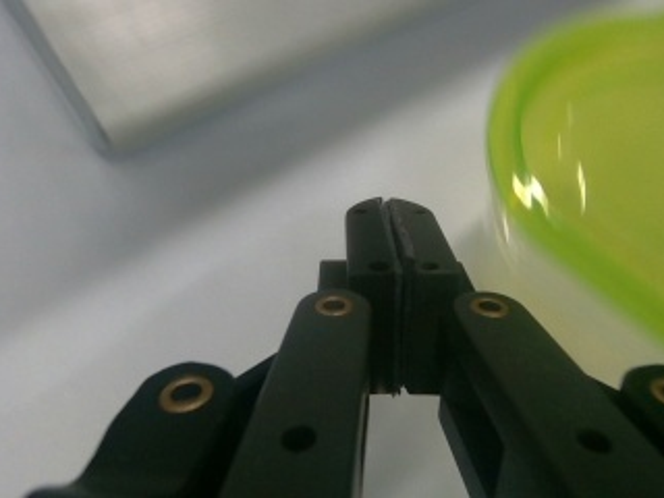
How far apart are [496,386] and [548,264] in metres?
0.109

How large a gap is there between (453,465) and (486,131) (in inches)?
4.97

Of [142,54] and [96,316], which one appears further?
[142,54]

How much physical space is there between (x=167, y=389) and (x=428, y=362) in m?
0.047

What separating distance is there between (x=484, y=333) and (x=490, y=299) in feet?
0.035

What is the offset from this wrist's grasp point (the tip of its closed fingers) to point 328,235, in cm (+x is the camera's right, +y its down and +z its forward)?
(-1.7, -1.1, 4.5)

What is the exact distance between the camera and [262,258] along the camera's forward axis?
5.96 inches

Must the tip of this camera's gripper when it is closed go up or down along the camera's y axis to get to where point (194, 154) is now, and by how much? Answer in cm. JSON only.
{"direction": "up", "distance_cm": 4.2}

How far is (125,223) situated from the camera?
0.511 feet

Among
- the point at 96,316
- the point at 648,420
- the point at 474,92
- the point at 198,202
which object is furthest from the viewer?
the point at 474,92

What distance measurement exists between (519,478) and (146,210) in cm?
14.3

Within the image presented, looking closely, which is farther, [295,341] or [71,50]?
[71,50]

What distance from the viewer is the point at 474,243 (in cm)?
15.7

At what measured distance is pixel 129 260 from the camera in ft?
0.490

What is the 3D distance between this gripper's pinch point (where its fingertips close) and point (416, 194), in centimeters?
6.3

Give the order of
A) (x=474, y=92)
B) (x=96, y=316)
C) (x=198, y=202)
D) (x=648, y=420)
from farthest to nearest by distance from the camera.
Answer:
(x=474, y=92), (x=198, y=202), (x=96, y=316), (x=648, y=420)

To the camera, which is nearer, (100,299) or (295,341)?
(295,341)

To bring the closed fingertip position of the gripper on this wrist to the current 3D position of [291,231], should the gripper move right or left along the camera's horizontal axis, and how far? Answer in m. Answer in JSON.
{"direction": "left", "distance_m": 0.030}

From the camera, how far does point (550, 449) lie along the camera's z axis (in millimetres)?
49

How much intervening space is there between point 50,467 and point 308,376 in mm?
99

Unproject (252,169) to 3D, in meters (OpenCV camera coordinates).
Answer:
(-0.030, -0.030, 0.169)

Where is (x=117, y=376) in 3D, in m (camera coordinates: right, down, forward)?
(-0.062, 0.037, 0.132)

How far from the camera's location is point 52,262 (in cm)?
14.8

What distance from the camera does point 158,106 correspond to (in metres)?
0.163

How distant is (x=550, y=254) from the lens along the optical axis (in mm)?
155

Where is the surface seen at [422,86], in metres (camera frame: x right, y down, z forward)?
(0.039, -0.071, 0.193)

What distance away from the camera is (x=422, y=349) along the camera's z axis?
0.282ft
